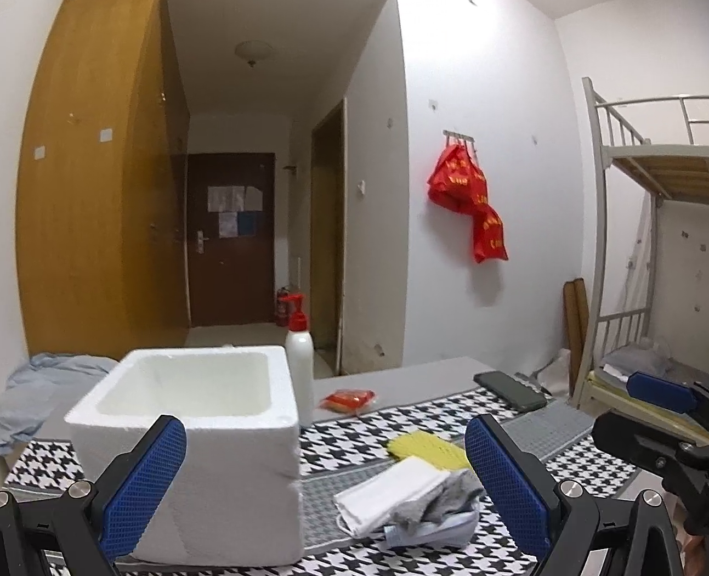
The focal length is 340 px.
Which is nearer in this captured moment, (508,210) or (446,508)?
(446,508)

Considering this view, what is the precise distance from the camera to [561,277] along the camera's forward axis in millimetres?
2049

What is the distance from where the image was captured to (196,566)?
20.1 cm

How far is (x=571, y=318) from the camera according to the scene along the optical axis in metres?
2.059

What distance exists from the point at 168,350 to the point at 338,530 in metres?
0.269

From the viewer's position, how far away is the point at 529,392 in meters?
0.568

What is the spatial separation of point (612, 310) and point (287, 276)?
11.198ft

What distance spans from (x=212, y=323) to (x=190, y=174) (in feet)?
5.867

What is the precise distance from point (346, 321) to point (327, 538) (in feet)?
6.705

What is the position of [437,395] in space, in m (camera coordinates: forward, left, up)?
(0.592, -0.156, -0.196)

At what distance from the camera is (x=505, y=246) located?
1.783 metres

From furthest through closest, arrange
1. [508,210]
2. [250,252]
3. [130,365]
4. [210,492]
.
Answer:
[250,252] > [508,210] > [130,365] > [210,492]

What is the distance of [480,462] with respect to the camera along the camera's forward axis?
0.309ft

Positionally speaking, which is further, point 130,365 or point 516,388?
point 516,388

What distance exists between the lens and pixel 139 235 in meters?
1.464

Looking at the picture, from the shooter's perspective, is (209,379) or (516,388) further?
(516,388)

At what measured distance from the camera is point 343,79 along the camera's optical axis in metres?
2.141

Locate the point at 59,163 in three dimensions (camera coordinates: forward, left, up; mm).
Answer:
(974, 1255, 593)

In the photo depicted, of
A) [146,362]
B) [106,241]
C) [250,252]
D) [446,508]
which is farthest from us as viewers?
[250,252]

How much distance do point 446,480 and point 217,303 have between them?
383.1 cm

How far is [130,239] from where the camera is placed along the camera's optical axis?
1.294 m

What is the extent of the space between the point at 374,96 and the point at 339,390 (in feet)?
5.785

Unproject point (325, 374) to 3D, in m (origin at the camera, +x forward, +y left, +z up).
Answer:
(2.509, 0.218, -0.661)
